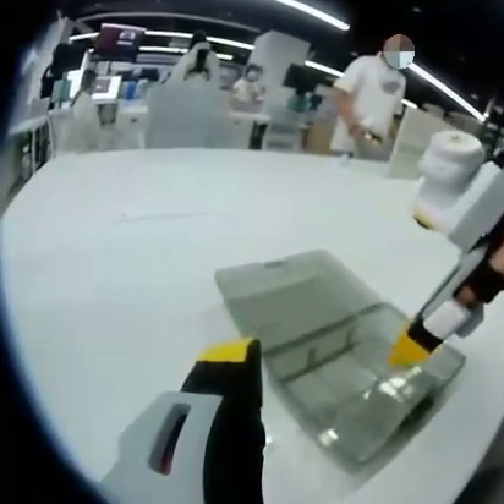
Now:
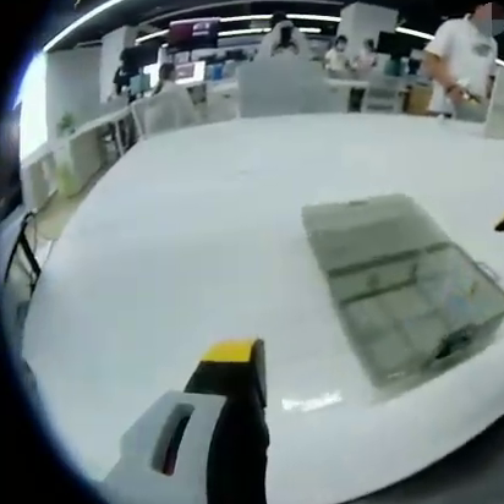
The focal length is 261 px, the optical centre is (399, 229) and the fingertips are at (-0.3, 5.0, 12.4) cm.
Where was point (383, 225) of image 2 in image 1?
[310, 289]
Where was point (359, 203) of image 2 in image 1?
[277, 264]
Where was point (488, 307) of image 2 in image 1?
[440, 369]
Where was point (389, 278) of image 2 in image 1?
[326, 348]
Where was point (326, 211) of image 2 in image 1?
[242, 274]
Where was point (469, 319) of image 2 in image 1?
[428, 382]
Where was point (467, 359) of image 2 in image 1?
[425, 425]
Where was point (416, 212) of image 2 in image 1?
[341, 272]
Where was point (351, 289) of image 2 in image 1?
[289, 366]
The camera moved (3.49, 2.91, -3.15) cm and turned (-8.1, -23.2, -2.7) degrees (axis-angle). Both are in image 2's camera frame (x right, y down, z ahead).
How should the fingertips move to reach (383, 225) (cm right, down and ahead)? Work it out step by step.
Same point in image 1: (310, 289)
Lens distortion: too large to triangulate
Depth ≈ 35.5 cm
Right of the camera = (x − centre x) × depth ÷ focal length = (383 − 399) × 35.5 ÷ 261 = -2.2 cm
Down from the camera = (y − centre y) × depth ÷ focal length = (225 − 229) × 35.5 ÷ 261 = -0.5 cm
From the fingertips = (right, down, depth) − fingertips = (-2.2, -0.5, 35.5) − (-0.3, 5.0, 12.4) = (-1.9, -5.5, 23.1) cm
Between the fingers? no
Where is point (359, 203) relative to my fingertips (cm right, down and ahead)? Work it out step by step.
Same point in image 1: (277, 264)
Lens distortion: too large to triangulate
Depth ≈ 36.5 cm
Right of the camera = (x − centre x) × depth ÷ focal length = (359 − 399) × 36.5 ÷ 261 = -5.6 cm
Down from the camera = (y − centre y) × depth ÷ focal length = (203 − 229) × 36.5 ÷ 261 = -3.6 cm
From the fingertips = (right, down, depth) − fingertips = (-5.6, -3.6, 36.5) − (-0.3, 5.0, 12.4) = (-5.3, -8.6, 24.1) cm
Between the fingers? no
